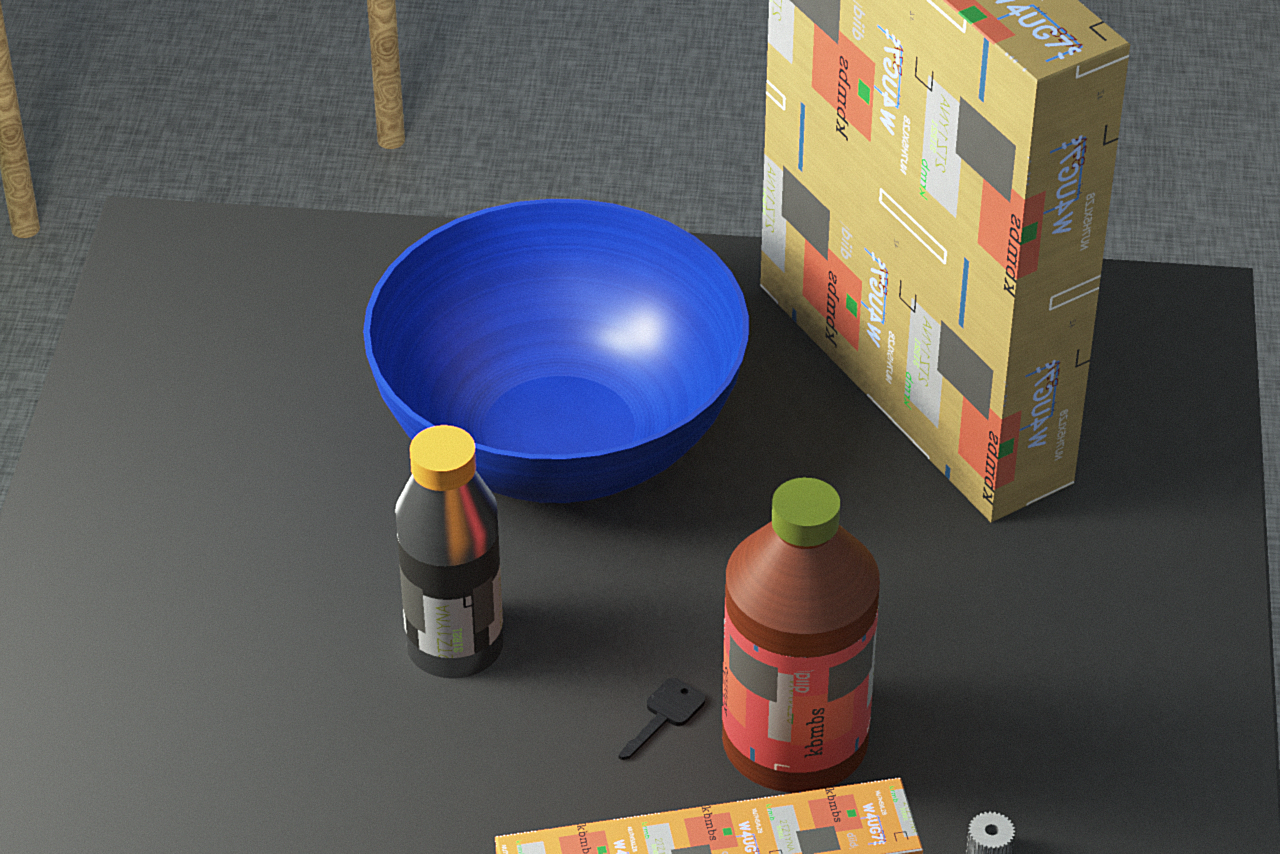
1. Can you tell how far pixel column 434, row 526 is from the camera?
It's about 151 centimeters away.
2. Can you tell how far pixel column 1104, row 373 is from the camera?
It's about 173 centimeters away.
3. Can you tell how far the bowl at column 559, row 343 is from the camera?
It's about 173 centimeters away.
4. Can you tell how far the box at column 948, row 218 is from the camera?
It's about 157 centimeters away.
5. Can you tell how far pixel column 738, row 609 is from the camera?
It's about 146 centimeters away.
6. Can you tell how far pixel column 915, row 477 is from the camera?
It's about 167 centimeters away.
